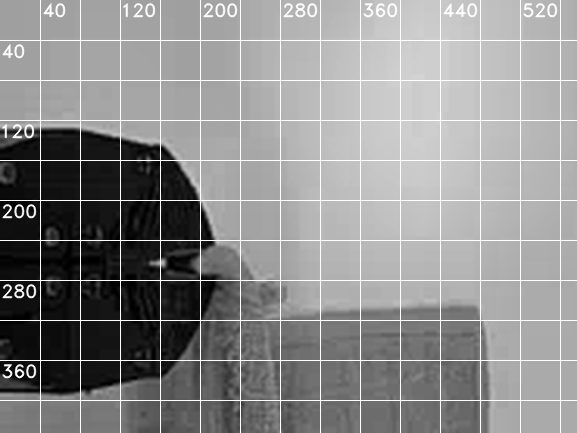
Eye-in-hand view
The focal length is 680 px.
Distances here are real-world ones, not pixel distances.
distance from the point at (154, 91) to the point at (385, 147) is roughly 123mm
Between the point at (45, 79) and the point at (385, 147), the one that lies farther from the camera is the point at (385, 147).
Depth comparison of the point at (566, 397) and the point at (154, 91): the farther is the point at (566, 397).
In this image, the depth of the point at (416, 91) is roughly 388mm.
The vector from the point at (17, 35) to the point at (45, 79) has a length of 19mm.
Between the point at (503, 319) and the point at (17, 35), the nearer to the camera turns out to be the point at (17, 35).
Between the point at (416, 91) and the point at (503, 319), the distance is 145mm.
